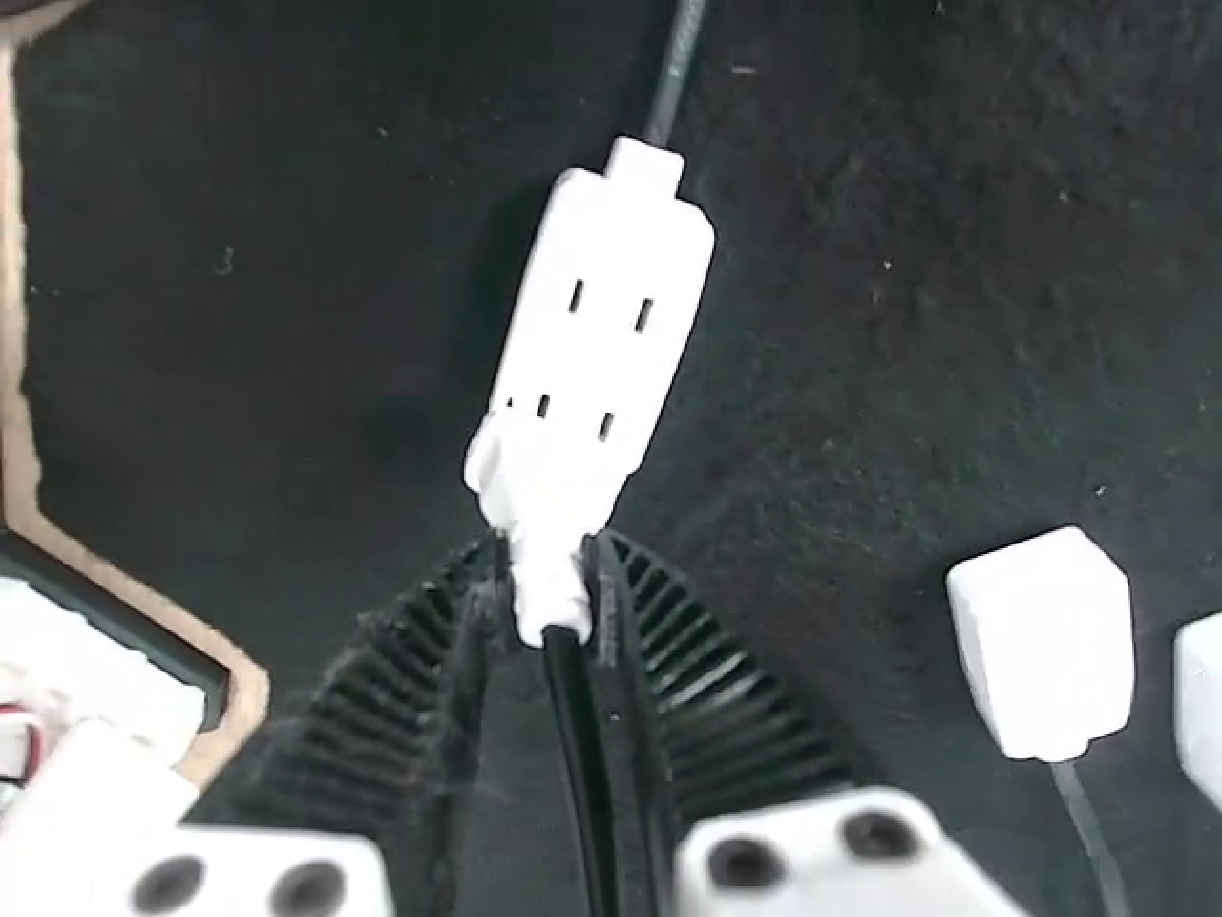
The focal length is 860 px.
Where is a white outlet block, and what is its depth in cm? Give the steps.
Location: (596, 344)
Edges: (500, 365), (658, 417)
Size in the image = √((658 - 500)² + (417 - 365)²) = 166 px
Physical size ≈ 2.9 cm
Depth = focal length · physical size / size in the image = 860 · 2.9 / 166 = 15.0 cm
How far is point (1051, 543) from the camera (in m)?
0.186
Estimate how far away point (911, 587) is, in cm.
19.7
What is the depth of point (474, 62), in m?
0.146
